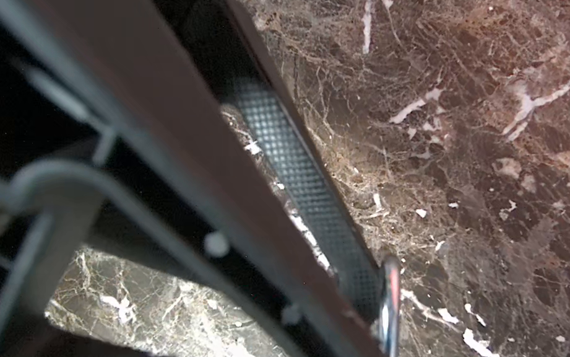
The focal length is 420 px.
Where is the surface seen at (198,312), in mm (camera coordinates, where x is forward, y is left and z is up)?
(271, 54, -83)

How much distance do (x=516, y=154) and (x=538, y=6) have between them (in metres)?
0.10

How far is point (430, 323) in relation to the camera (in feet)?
0.75

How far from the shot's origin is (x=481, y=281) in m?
0.23

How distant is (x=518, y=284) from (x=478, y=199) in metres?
0.05

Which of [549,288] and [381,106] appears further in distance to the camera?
[381,106]

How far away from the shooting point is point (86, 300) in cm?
29.7

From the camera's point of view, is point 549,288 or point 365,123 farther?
point 365,123

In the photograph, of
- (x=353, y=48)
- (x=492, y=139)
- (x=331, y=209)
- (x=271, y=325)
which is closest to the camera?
(x=271, y=325)

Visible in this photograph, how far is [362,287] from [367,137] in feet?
0.63

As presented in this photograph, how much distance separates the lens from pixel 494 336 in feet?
0.71

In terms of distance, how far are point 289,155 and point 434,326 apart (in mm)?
180

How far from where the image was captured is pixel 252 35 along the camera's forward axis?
94mm

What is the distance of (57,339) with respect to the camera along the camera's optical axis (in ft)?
0.23

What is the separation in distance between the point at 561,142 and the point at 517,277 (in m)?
0.08

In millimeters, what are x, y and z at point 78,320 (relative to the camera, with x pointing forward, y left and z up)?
(294, 140, -93)

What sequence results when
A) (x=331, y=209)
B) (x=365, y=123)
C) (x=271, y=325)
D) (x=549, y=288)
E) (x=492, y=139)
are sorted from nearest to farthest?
(x=271, y=325), (x=331, y=209), (x=549, y=288), (x=492, y=139), (x=365, y=123)

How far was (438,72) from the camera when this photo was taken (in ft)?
0.92

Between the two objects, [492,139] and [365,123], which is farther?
[365,123]

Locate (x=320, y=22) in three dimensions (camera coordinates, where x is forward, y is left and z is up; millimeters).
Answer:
(323, -29, 107)

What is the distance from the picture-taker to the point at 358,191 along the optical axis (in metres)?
0.27

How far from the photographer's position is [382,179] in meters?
0.27
